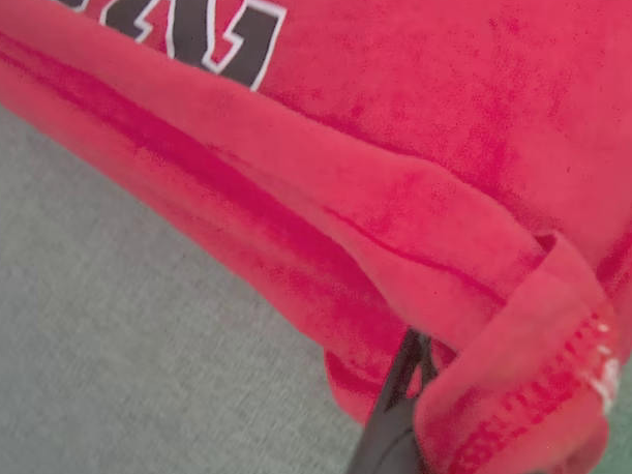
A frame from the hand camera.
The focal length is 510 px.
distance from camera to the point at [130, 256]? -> About 17.7 centimeters
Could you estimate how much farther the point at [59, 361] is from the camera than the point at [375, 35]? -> About 3.1 centimeters
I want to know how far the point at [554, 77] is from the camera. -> About 12.6 centimeters
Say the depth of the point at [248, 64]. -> About 16.7 centimeters
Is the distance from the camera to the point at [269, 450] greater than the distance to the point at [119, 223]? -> Nope
